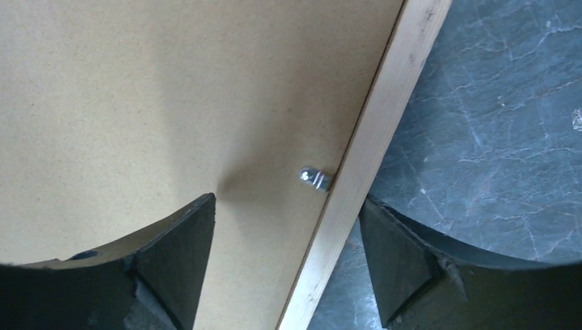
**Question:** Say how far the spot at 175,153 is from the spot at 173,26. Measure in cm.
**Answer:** Around 6.3 cm.

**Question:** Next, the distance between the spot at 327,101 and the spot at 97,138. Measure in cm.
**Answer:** Roughly 12.7 cm in a straight line.

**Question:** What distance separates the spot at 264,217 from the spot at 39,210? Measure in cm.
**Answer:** ~14.3 cm

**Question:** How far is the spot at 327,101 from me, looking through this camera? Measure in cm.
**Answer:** Maybe 14.3 cm.

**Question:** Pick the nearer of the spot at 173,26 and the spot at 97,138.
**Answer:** The spot at 173,26, it seems.

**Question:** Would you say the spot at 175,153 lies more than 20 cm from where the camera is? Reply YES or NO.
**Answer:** NO.

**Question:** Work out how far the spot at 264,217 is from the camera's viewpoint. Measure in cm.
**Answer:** The depth is 16.8 cm.

